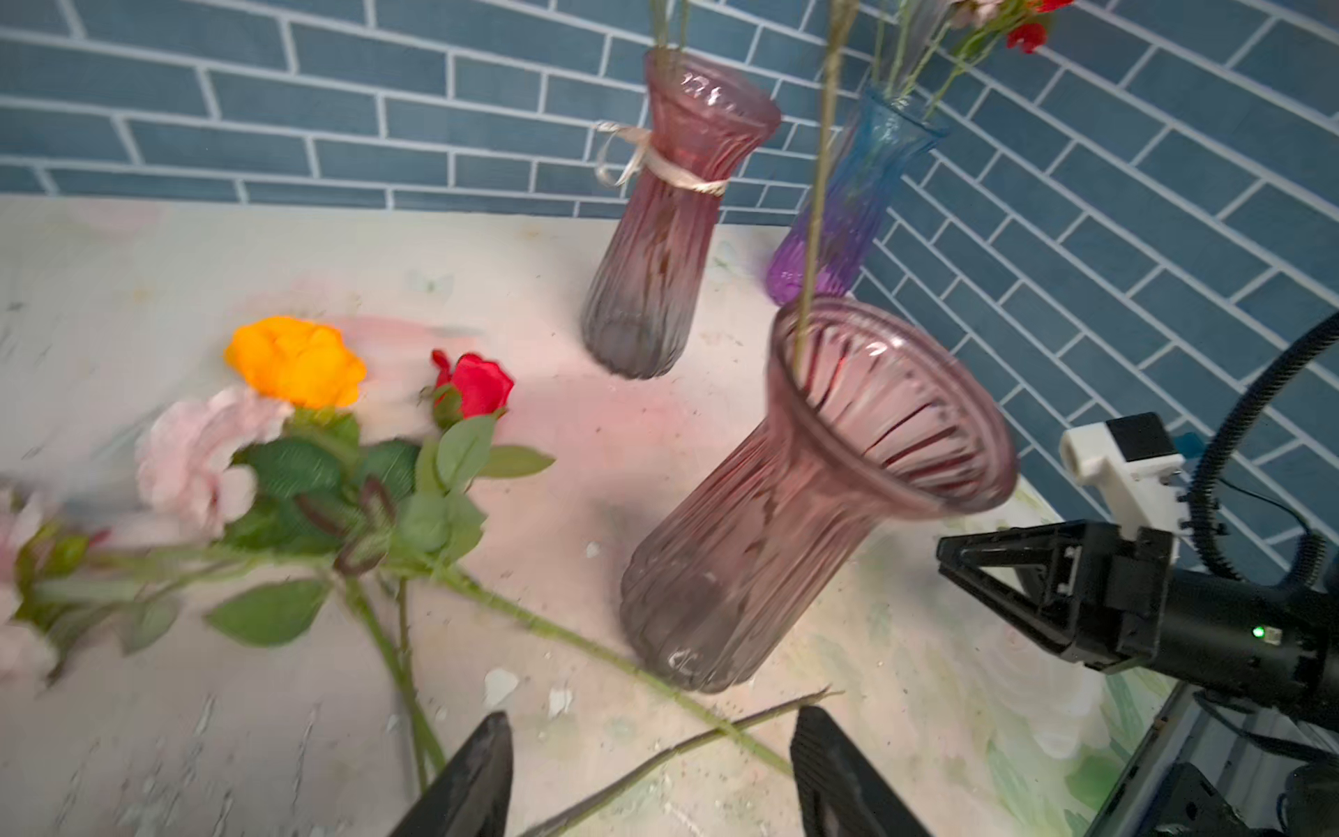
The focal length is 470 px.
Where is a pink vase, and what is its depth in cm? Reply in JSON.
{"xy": [764, 530], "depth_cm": 20.3}
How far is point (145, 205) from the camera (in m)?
0.393
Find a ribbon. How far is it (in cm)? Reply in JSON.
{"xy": [676, 176], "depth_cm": 33.0}
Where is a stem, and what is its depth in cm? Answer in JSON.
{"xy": [607, 794], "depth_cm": 25.9}
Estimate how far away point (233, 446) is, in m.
0.252
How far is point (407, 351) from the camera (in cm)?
39.0
